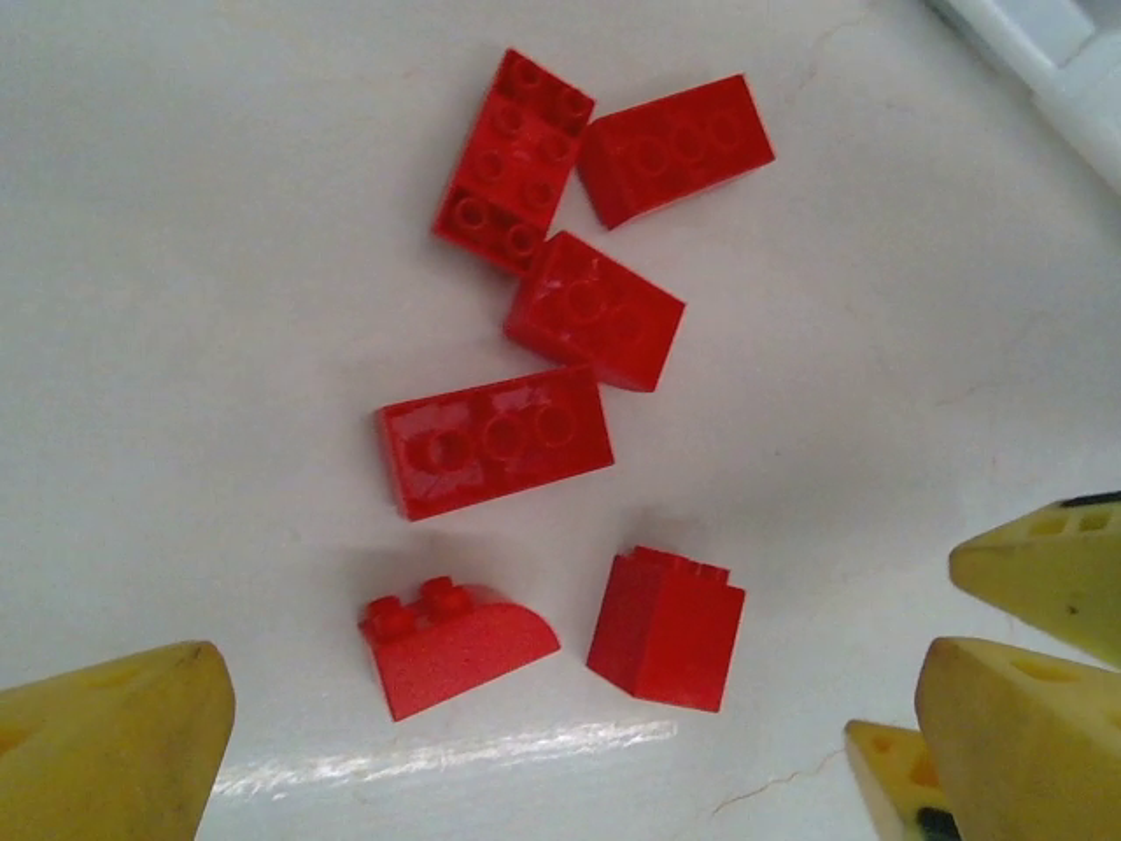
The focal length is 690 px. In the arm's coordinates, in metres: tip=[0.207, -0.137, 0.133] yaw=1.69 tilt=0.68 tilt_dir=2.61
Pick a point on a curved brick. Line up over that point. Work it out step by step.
Curved brick: pixel (452, 643)
Where the gripper would land: (393, 570)
Offset right in the image ≈ 0.008 m
Offset up in the image ≈ -0.015 m
Image right, in the arm's axes = (cos(yaw), sin(yaw)) = (cos(1.69), sin(1.69)) = (-0.119, 0.993)
Image up, in the arm's axes = (-sin(yaw), cos(yaw)) = (-0.993, -0.119)
Move = offset right · image right + offset up · image up = 0.008 · (-0.119, 0.993) + (-0.015) · (-0.993, -0.119) = (0.014, 0.010) m
New position = tip + move = (0.207, -0.137) + (0.014, 0.010) = (0.221, -0.127) m
Length of the move = √(0.014² + 0.010²) = 0.017 m
Already lined up (within 0.02 m)? 0.017 < 0.02, so yes
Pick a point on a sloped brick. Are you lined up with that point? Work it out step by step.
Sloped brick: pixel (666, 624)
Where the gripper would land: (393, 570)
Offset right in the image ≈ 0.073 m
Offset up in the image ≈ -0.017 m
Image right, in the arm's axes = (cos(yaw), sin(yaw)) = (cos(1.69), sin(1.69)) = (-0.119, 0.993)
Image up, in the arm's axes = (-sin(yaw), cos(yaw)) = (-0.993, -0.119)
Move = offset right · image right + offset up · image up = 0.073 · (-0.119, 0.993) + (-0.017) · (-0.993, -0.119) = (0.008, 0.075) m
New position = tip + move = (0.207, -0.137) + (0.008, 0.075) = (0.215, -0.062) m
Length of the move = √(0.008² + 0.075²) = 0.075 m
Lined up (within 0.02 m)? 0.075 ≥ 0.02, so no
